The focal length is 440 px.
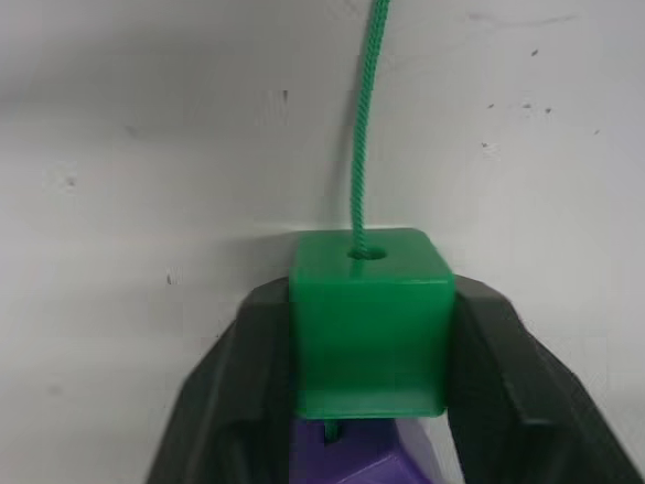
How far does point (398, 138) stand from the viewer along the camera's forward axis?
0.308 ft

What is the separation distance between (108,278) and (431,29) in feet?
0.309

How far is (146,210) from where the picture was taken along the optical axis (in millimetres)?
103

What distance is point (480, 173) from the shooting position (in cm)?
9.7

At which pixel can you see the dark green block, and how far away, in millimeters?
[371,321], 76 millimeters

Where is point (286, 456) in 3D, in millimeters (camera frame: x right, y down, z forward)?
(-6, 34, 67)

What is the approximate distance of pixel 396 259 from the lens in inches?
3.28

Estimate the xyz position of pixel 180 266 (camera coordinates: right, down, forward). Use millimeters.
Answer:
(-35, 6, 107)

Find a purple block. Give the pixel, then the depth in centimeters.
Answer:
(373, 474), 8.5 centimeters

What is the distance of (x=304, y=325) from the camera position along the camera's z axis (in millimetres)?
77

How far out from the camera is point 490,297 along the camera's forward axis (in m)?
0.075

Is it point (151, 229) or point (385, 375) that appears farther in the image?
point (151, 229)

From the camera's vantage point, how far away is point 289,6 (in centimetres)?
8.6

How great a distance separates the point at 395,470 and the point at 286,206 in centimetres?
6.0

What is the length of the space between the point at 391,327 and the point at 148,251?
6.4 centimetres

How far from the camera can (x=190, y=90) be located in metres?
0.094

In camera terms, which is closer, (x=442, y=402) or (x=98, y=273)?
(x=442, y=402)

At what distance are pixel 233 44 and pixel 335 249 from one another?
4.7 cm
